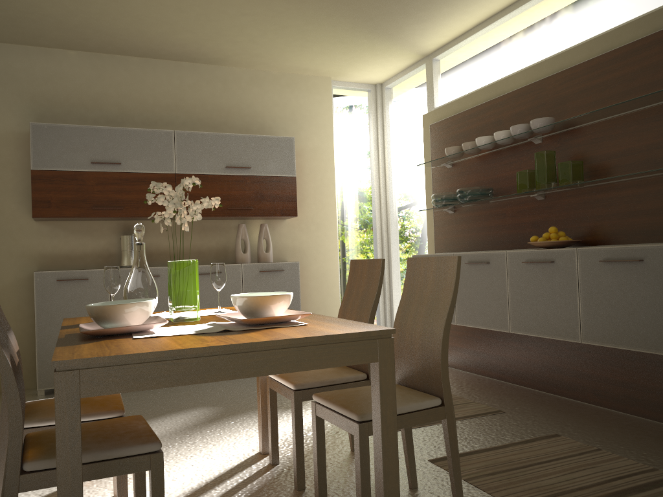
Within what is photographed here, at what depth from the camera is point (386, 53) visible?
5.55m

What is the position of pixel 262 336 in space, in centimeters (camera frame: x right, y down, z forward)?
(-21, 27, 177)

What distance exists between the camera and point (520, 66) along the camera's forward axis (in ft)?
14.8

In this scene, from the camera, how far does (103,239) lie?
522 cm

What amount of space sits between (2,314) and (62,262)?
9.54 ft

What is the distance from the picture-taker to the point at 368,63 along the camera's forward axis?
5.80 meters

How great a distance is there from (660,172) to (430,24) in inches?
98.8

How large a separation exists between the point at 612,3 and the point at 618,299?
1.98 m

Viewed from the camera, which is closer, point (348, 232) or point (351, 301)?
point (351, 301)

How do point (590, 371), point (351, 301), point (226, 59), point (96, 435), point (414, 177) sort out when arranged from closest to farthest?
1. point (96, 435)
2. point (351, 301)
3. point (590, 371)
4. point (226, 59)
5. point (414, 177)

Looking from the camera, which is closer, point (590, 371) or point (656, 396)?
point (656, 396)

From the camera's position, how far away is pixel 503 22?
468 centimetres

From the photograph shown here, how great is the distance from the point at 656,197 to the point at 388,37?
2.79 metres

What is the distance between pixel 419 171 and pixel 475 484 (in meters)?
3.82

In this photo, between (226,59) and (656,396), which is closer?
(656,396)

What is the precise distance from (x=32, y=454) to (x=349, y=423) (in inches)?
40.3

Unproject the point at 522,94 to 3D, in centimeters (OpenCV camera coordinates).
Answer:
(143, -115, 428)

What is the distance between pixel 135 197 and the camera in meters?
5.02

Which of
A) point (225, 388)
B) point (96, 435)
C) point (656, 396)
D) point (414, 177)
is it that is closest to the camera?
point (96, 435)

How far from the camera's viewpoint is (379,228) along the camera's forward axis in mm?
6494

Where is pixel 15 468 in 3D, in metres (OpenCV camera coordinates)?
(-0.90, 0.62, 1.63)

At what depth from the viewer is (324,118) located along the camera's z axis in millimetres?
6155

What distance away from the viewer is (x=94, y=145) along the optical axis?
490cm
